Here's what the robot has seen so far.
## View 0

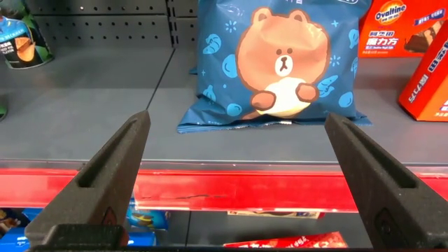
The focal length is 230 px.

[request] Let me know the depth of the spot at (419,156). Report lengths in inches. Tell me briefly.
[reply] Its depth is about 8.7in.
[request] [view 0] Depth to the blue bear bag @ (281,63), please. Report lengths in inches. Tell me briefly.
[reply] It's about 8.2in away.
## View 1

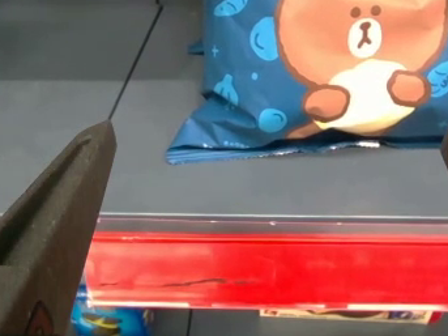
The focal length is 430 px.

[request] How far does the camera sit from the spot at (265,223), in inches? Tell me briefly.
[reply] I'd estimate 8.5in.
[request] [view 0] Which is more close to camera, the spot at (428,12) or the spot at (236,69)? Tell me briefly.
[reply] the spot at (236,69)
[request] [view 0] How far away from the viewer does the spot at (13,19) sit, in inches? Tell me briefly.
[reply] Roughly 13.0in from the viewpoint.
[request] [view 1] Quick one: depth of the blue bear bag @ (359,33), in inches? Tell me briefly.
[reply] The depth is 8.0in.
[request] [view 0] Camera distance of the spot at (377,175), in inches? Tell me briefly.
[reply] That's 3.2in.
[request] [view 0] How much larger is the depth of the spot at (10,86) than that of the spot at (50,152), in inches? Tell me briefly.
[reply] That's about 4.2in.
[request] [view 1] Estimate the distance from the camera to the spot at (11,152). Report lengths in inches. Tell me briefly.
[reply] Close to 10.7in.
